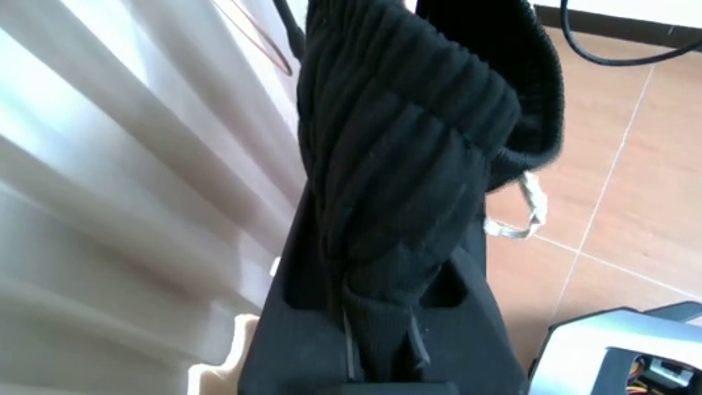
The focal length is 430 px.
1. Order pixel x=647, y=148 and pixel x=148, y=225 by distance to the camera: which is closest?
Pixel x=148, y=225
2. Order pixel x=142, y=37 and pixel x=166, y=256 by distance to the camera: which is closest?
Pixel x=142, y=37
3. Order pixel x=189, y=63 and pixel x=239, y=231 by distance to the camera: which is closest?
Pixel x=189, y=63
4. How far does pixel x=649, y=335 lie from the point of view of this shot?
88.8 centimetres
5. distance from pixel x=148, y=225 to pixel x=189, y=63?
35.7 centimetres
6. Measure the straight-line distance from pixel x=649, y=335 to pixel x=142, y=37.
112.4 centimetres
7. Give the 3D distance separating pixel x=239, y=231 and pixel x=166, y=256.
27.9 centimetres
